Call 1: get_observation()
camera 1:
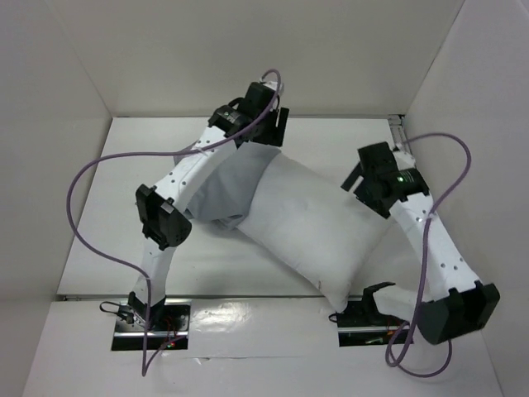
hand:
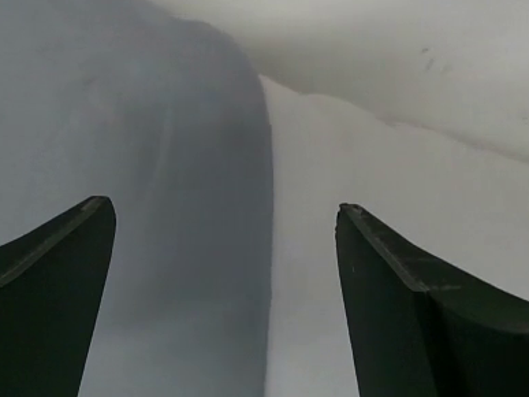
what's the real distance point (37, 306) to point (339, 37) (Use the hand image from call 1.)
Taking depth into account, point (37, 306) and point (339, 37) are 33.1 centimeters apart.
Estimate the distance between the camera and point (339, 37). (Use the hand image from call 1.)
From where the picture was taken, point (339, 37) is about 38.2 centimeters away.
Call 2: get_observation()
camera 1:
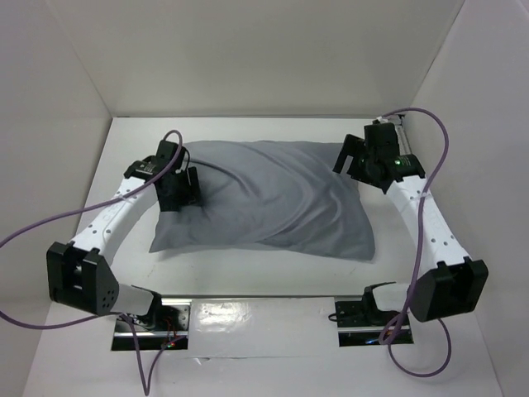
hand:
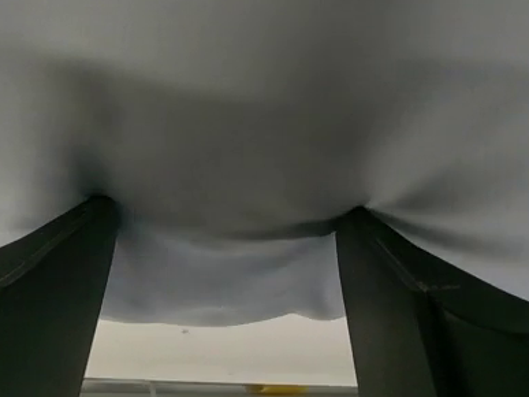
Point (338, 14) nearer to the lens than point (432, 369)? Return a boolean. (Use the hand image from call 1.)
false
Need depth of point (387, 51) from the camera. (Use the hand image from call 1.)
The z-distance from the camera to point (387, 51) is 38.8 centimeters.
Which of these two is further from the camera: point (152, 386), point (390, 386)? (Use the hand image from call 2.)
Between point (152, 386) and point (390, 386), the object deeper in the scene is point (152, 386).
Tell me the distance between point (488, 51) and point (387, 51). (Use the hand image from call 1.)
Straight-line distance, point (488, 51) to point (387, 51): 7.8 centimeters.
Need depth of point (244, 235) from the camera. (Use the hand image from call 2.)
Point (244, 235) sits 15.7 centimeters from the camera.
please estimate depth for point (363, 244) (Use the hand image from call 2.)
The range from the camera to point (363, 244) is 11.8 centimeters.
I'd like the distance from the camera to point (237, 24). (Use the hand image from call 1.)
The distance from the camera to point (237, 24) comes out to 37.2 centimeters.
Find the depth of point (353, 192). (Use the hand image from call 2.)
The scene depth at point (353, 192) is 15.0 centimeters.
